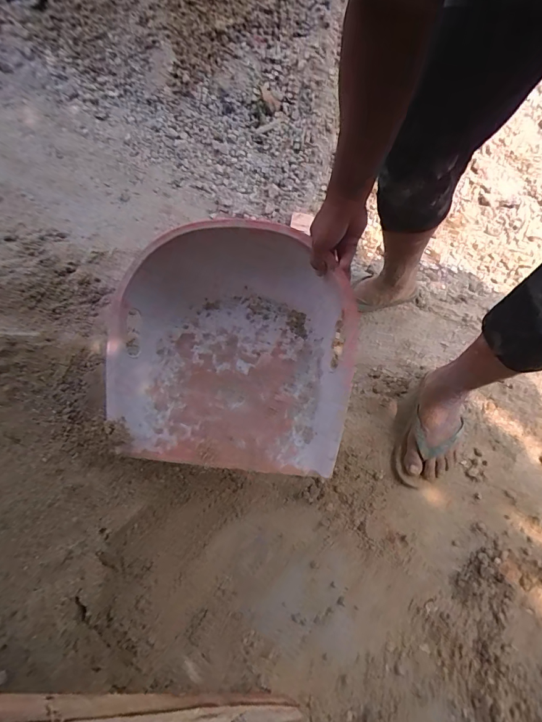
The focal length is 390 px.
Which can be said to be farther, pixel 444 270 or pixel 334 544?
pixel 444 270

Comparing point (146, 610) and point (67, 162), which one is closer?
point (146, 610)

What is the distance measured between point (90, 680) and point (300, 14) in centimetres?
162.1

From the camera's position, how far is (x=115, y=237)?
1099mm

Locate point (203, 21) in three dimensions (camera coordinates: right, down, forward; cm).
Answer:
(-21.2, -106.4, 122.4)

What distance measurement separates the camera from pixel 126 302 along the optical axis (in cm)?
68.0

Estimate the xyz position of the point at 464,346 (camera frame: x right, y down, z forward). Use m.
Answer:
(0.461, -0.035, 0.928)

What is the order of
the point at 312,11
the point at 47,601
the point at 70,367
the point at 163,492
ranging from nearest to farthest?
the point at 47,601 < the point at 163,492 < the point at 70,367 < the point at 312,11

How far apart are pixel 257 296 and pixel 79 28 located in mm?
1467

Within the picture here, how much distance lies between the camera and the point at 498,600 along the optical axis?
70.6 centimetres

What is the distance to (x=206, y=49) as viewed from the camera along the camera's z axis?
122.9 centimetres

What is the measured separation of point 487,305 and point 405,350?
0.25 metres

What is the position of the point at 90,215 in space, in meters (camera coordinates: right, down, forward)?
(-0.529, -0.428, 1.142)

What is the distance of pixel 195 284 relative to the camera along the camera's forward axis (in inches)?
30.12

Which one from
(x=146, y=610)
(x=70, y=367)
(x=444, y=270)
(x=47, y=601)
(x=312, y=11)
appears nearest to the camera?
(x=47, y=601)

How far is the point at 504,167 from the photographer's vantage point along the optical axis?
1.11 meters

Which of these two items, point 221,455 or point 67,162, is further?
point 67,162

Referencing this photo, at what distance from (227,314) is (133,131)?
906 millimetres

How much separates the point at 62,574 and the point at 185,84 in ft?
4.50

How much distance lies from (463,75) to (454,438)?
0.62m

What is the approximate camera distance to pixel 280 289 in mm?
768

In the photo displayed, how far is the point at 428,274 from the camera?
3.327 feet

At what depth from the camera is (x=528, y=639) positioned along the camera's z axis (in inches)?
26.26
